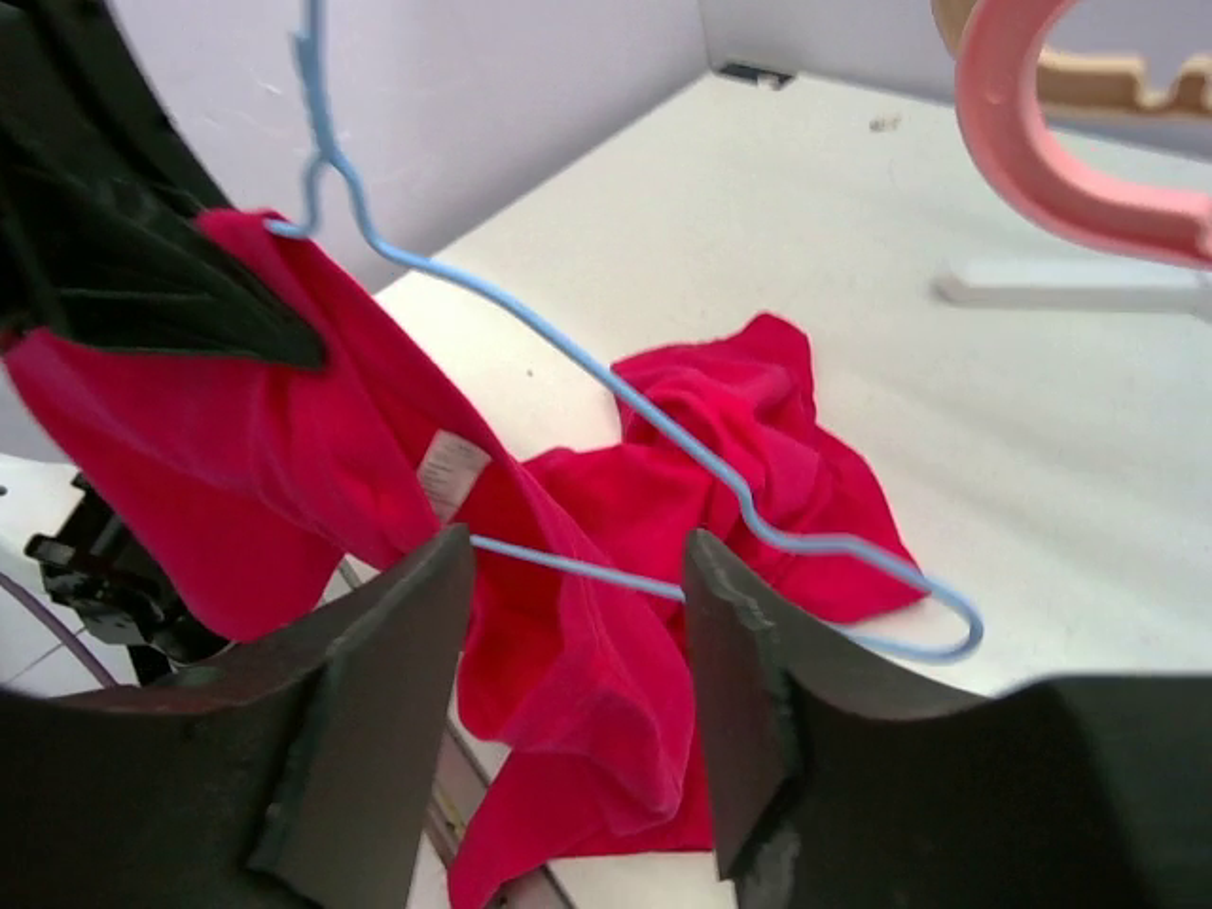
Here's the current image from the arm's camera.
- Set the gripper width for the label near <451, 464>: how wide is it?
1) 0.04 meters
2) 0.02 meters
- 2
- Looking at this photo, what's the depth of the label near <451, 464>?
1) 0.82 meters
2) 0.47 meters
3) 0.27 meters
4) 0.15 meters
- 3
